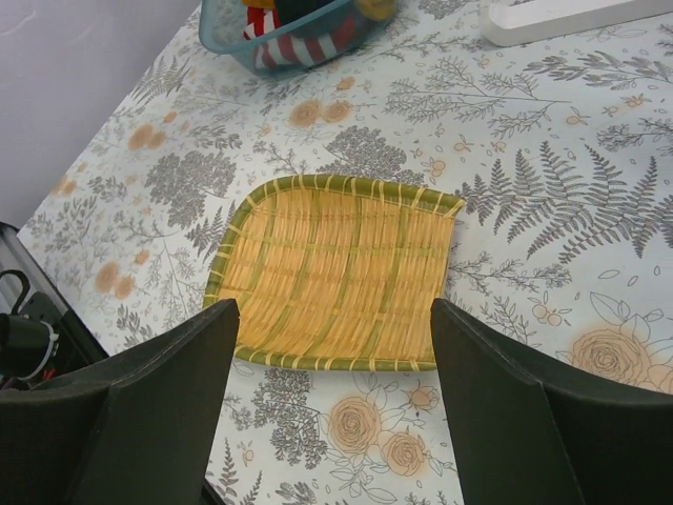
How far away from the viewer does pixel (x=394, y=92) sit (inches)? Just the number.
16.4
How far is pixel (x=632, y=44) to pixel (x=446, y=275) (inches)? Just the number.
9.7
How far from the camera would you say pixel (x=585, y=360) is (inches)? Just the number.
10.1
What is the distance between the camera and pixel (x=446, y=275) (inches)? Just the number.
11.4
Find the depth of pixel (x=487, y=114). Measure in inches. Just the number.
14.1
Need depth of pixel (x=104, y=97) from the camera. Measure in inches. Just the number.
26.5
